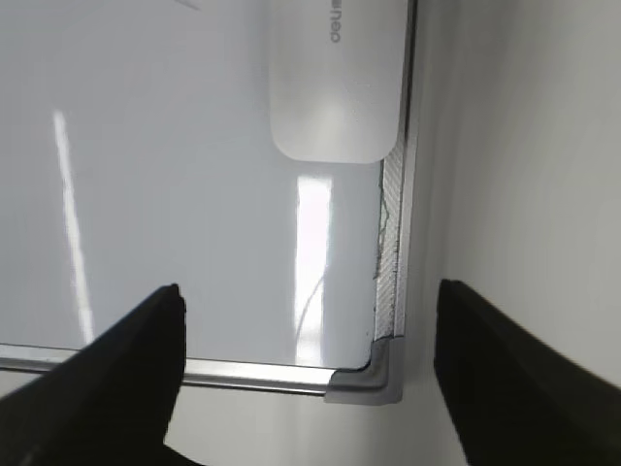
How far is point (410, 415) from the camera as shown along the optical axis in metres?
0.31

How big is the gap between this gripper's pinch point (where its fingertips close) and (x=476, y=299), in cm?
4.1

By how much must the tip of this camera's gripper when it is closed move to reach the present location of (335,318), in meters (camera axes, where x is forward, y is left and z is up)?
(0.168, -0.015, -0.037)

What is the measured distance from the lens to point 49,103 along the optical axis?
0.890 feet

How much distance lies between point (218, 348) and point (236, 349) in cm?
1.1

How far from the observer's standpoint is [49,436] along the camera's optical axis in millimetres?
63

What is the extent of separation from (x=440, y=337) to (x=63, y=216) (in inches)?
10.02

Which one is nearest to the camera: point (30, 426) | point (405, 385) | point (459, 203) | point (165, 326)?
point (30, 426)

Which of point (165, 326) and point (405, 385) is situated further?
point (405, 385)

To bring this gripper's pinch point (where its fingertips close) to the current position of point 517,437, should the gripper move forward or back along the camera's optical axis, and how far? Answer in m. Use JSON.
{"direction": "back", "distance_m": 0.044}

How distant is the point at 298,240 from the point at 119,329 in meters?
0.18

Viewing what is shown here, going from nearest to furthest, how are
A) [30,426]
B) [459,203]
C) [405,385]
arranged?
[30,426] → [459,203] → [405,385]

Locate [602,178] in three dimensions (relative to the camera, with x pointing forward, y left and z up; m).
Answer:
(0.255, -0.154, 0.020)

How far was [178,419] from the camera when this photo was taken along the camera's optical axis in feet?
1.08

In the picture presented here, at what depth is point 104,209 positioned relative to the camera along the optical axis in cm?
28.6

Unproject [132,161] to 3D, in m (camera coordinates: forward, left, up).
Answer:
(0.276, 0.104, 0.031)

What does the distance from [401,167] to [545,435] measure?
199 millimetres

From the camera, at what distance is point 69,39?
0.26 m

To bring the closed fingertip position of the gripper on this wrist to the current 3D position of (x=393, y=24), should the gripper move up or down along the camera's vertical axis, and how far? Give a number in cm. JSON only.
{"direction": "up", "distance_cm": 11.4}

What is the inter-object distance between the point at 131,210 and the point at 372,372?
0.17m

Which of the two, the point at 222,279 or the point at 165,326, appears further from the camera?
the point at 222,279

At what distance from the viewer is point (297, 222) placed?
274 mm

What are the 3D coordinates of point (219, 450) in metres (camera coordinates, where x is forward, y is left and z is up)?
(0.333, 0.064, -0.163)

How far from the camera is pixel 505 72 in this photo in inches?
9.67

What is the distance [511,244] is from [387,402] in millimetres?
120

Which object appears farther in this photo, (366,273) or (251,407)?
(251,407)

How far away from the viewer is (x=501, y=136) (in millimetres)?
254
